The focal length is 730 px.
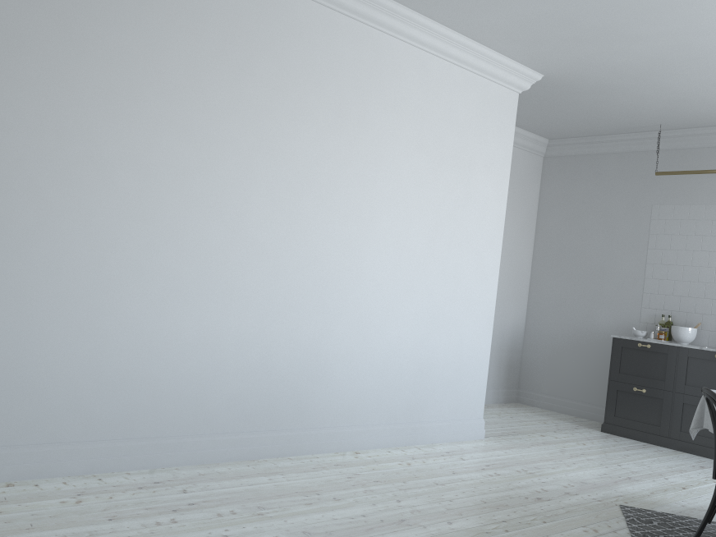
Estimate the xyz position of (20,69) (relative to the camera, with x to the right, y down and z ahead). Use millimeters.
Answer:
(-1754, -1036, 3752)

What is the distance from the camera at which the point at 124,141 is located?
416 cm

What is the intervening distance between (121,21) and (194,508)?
8.89ft

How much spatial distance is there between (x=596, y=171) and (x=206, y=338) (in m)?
5.92

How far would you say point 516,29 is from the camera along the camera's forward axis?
5640 mm

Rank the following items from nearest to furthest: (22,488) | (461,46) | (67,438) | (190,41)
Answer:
1. (22,488)
2. (67,438)
3. (190,41)
4. (461,46)

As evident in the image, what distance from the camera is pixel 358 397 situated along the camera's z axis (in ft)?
18.2

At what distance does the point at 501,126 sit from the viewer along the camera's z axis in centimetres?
653

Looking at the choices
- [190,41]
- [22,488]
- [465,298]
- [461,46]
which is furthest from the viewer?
[465,298]

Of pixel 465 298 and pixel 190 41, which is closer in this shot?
pixel 190 41

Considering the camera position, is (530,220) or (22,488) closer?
(22,488)

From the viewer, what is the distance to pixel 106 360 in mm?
4165

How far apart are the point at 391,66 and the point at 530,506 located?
10.8 feet

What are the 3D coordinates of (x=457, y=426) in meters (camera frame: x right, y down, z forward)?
(0.86, 1.37, 6.34)

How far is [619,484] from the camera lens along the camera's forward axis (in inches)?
214

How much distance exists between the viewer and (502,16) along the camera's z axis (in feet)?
17.8

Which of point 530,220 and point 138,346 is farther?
point 530,220

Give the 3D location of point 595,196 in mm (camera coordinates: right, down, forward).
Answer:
(2856, -864, 8797)

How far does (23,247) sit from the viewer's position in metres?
3.82

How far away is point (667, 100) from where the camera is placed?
702cm

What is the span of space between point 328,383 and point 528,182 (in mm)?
4924

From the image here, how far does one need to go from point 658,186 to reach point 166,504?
662 centimetres

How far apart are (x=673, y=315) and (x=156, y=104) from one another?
6.10 metres
